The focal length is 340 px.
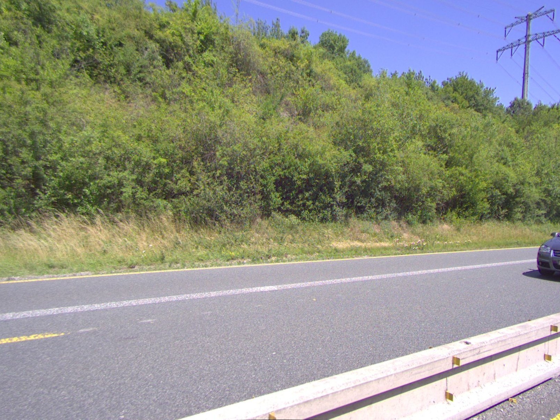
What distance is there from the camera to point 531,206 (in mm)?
25486

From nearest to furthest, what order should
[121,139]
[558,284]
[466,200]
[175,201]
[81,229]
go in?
[558,284] → [81,229] → [121,139] → [175,201] → [466,200]

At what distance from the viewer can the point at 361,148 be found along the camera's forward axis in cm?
1640

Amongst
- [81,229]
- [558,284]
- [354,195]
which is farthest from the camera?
[354,195]

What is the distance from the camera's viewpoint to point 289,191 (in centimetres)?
1474

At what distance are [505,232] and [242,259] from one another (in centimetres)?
1793

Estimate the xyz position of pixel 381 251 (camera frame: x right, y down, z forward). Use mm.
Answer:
(3793, 1494, 12817)

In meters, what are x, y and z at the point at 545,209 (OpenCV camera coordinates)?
(20.82, -0.02, 26.96)

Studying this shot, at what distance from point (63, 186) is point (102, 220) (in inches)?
59.2

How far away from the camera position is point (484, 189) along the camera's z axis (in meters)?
21.8

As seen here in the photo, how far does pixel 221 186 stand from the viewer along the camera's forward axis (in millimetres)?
12990

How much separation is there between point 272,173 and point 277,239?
3.18 meters

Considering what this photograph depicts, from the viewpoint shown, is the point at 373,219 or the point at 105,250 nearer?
the point at 105,250

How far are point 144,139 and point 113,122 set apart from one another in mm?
1152

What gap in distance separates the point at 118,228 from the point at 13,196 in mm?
2810

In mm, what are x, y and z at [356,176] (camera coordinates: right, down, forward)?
(3539, -1496, 15891)

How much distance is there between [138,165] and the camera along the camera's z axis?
12077mm

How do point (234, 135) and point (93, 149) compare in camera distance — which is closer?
point (93, 149)

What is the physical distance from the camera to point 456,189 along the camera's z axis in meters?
20.7

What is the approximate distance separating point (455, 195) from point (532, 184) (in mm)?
9134

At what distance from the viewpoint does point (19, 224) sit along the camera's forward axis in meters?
9.93

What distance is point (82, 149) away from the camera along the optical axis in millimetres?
10944

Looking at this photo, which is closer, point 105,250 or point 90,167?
point 105,250
